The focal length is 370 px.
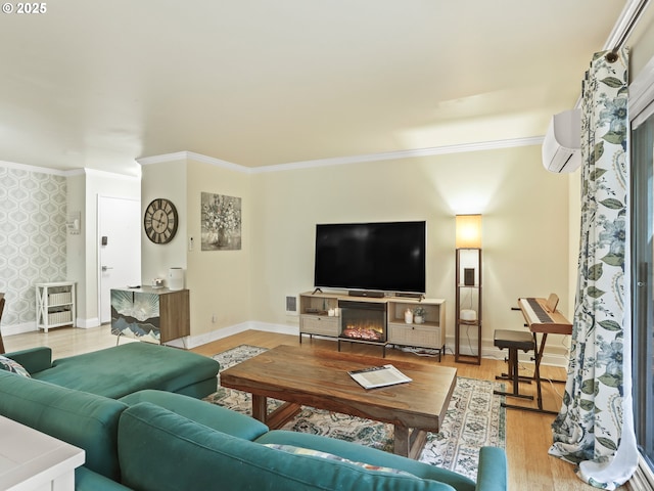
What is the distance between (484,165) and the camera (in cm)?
428

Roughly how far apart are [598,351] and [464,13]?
1.94 meters

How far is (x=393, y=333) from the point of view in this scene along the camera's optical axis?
4.32m

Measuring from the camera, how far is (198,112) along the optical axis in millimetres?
3266

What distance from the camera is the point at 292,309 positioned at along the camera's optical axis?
542cm

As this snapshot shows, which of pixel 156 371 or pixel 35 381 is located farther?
pixel 156 371

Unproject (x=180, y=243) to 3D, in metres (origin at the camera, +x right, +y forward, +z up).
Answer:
(-1.85, 4.71, 0.02)

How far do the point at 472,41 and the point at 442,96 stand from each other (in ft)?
2.58

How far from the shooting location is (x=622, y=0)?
1.81 metres

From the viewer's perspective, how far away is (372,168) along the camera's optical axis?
192 inches

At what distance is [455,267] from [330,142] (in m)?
2.04

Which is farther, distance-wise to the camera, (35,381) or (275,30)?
(275,30)

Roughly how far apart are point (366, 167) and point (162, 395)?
3729mm

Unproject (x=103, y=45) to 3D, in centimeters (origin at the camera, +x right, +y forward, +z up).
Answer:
(-130, 219, 117)

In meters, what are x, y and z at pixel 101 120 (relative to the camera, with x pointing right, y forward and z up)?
(-2.10, 3.48, 1.16)

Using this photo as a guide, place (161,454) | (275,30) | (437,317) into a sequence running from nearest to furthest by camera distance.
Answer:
(161,454), (275,30), (437,317)

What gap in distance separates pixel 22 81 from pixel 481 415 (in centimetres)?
414

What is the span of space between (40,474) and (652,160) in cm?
283

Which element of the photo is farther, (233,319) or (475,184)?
(233,319)

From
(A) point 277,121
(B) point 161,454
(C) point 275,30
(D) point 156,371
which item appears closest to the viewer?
(B) point 161,454

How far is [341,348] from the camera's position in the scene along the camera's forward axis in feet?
15.4

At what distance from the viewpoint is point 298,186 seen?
5.36 meters

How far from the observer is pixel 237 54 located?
7.55 feet
